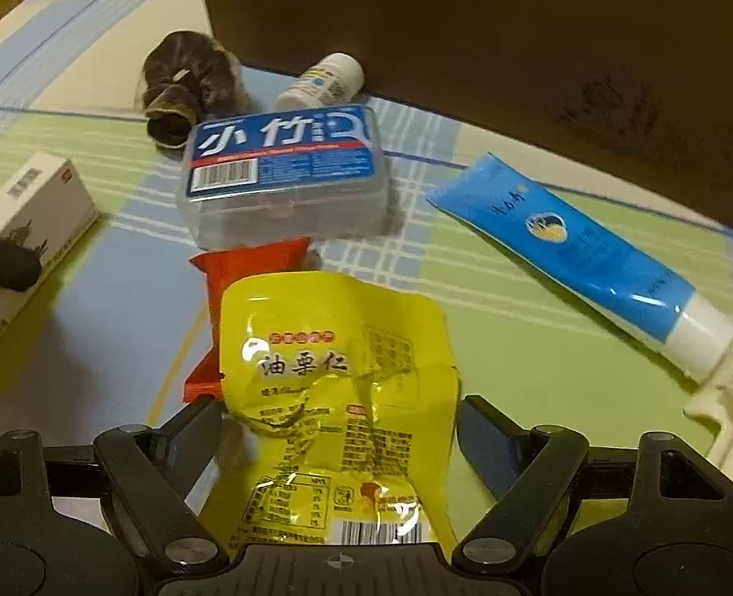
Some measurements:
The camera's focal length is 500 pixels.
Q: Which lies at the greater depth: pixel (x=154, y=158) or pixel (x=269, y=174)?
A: pixel (x=154, y=158)
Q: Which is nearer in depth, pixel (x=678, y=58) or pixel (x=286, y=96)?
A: pixel (x=678, y=58)
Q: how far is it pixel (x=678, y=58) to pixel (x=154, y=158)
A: 27.2 cm
